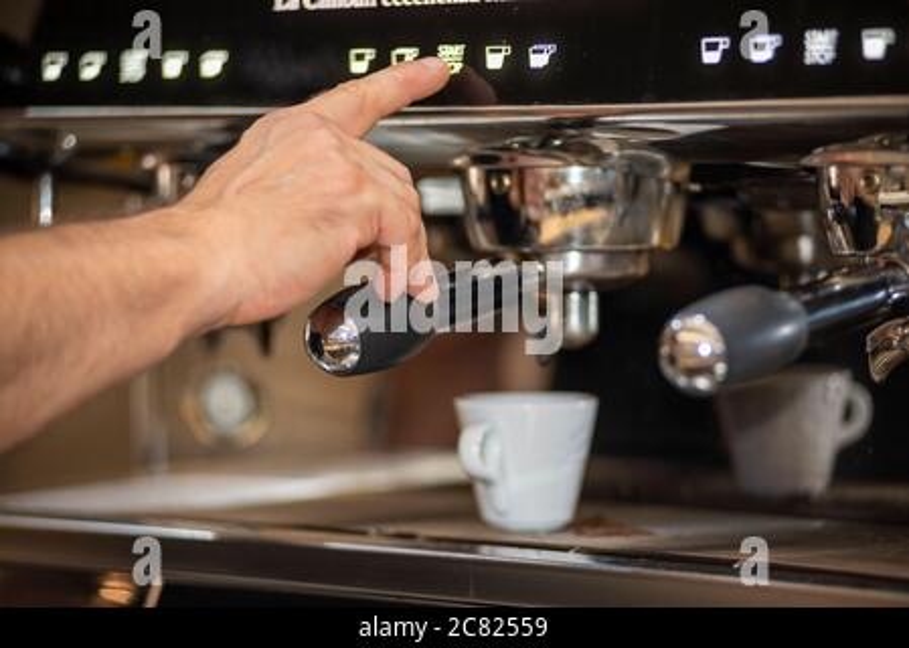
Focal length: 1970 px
how wide the black portafilter handle near (x=391, y=327) is?
3.3 cm
Work out how far the black portafilter handle near (x=391, y=327) is from the second white cup near (x=527, y=456).
16.6 cm
Jaw opening for the second white cup near (x=527, y=456)?
6.4 cm
i need the depth for the second white cup near (x=527, y=456)
92.4 cm
